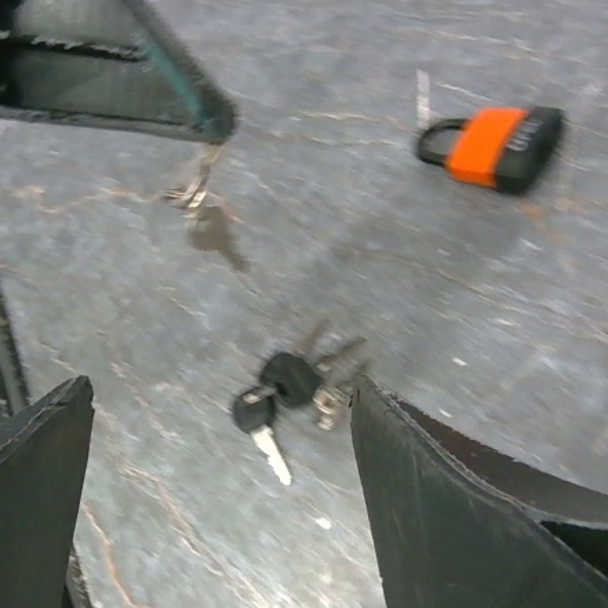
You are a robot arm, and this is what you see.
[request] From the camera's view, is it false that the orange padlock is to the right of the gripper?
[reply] no
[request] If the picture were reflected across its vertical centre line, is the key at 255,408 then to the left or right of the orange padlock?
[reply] right
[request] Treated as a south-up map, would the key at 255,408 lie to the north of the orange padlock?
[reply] yes
